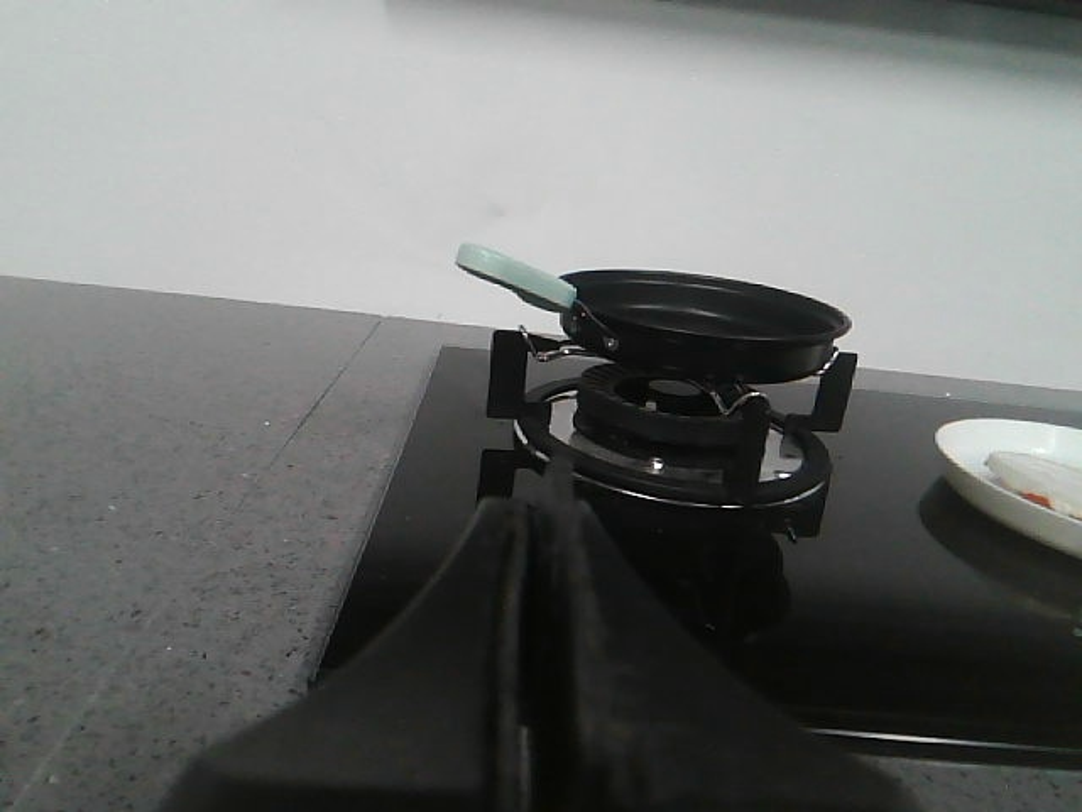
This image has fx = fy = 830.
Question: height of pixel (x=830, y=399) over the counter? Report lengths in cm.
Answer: 3.6 centimetres

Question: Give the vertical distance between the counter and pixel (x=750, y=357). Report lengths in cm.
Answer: 8.2 centimetres

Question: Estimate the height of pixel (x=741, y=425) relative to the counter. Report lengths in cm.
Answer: 4.4 centimetres

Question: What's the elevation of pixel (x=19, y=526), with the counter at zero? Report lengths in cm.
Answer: 0.0 centimetres

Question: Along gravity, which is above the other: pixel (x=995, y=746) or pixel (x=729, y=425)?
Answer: Pixel (x=729, y=425)

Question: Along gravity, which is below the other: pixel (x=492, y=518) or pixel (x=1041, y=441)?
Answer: Pixel (x=1041, y=441)

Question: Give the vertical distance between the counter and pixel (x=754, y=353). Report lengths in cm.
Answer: 8.4 centimetres

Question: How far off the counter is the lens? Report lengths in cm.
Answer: 17.4 centimetres

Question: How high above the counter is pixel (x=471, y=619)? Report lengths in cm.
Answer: 12.9 centimetres

